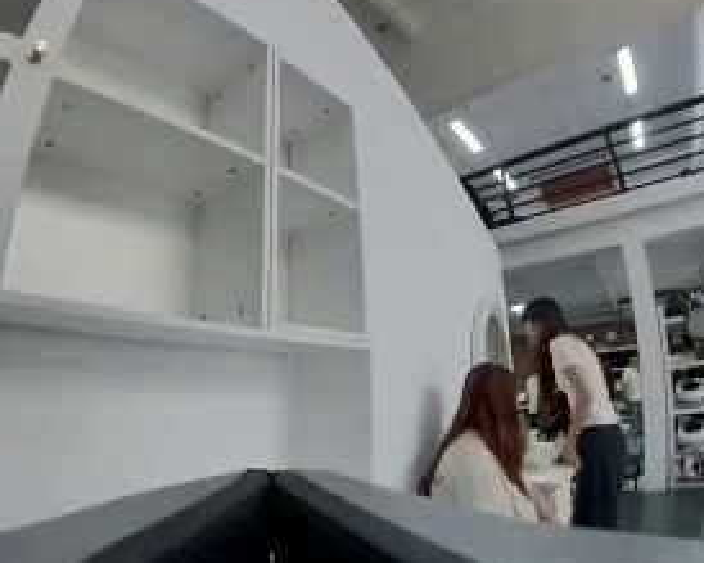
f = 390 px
est. distance point (345,188) to point (309,173) (centimeters) = 14.6
point (309,173) z distance from camera (centimeters) = 103.6
nearer item, point (199,258) vs point (381,237) = point (199,258)
point (70,212) distance from lens (centimeters) = 58.7
distance from camera to point (345,188) (centimeters) = 95.1
